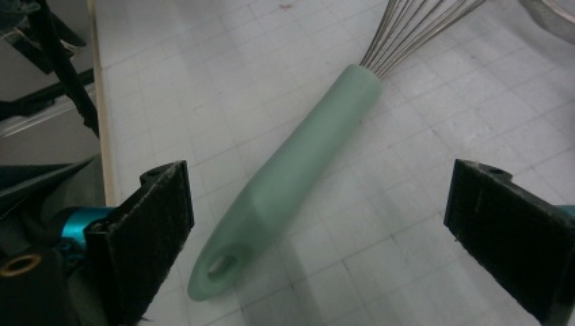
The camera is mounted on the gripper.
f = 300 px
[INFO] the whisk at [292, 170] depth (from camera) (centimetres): 12.7
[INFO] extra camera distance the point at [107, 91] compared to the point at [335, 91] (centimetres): 7.0
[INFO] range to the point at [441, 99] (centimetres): 15.6
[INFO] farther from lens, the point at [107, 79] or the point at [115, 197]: point at [107, 79]
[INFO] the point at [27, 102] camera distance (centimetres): 117.2
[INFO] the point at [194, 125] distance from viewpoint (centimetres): 17.9
